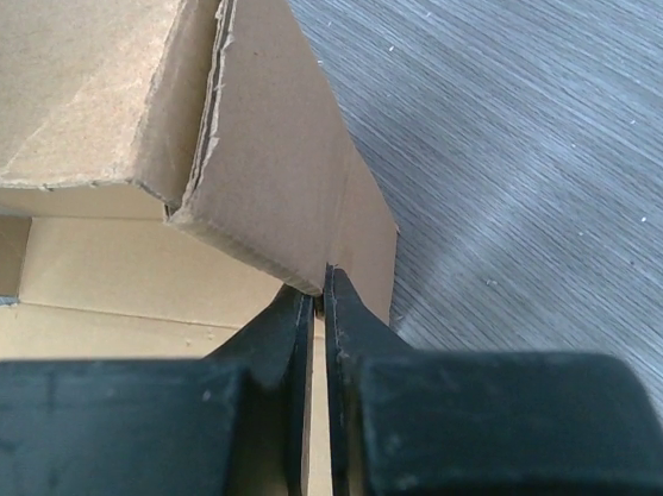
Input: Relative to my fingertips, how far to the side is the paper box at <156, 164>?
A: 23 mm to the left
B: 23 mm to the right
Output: A: 23 mm to the left
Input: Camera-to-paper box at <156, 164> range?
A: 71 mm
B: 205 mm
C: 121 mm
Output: A: 71 mm
